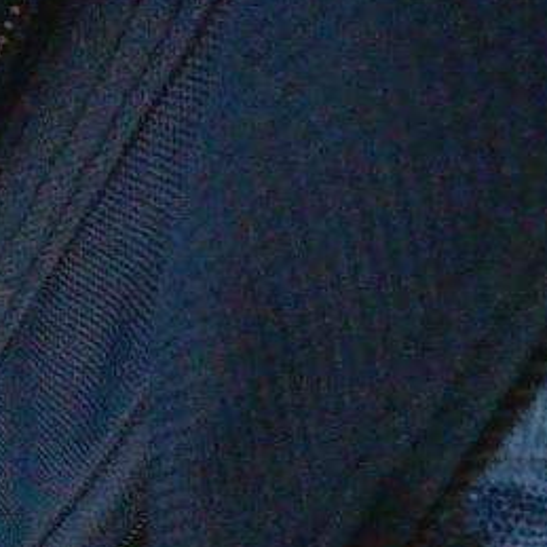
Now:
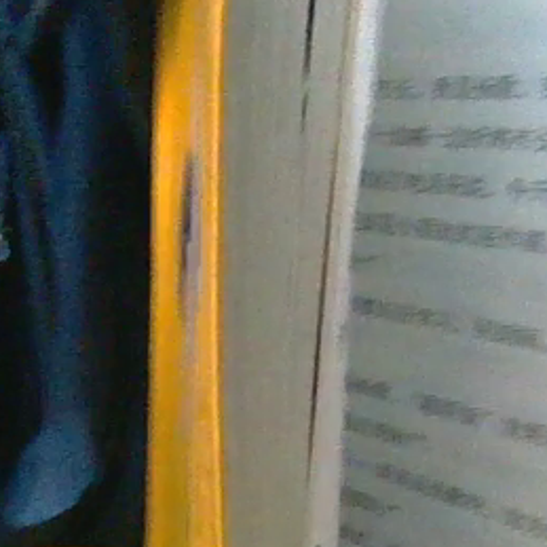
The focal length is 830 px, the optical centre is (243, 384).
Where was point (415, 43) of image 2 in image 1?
out of view
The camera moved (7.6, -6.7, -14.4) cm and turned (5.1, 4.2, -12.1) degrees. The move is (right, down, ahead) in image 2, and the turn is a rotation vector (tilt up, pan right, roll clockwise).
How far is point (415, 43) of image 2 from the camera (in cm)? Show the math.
Match in image 1: out of view, so can't triangulate
Depth ≈ 18.0 cm
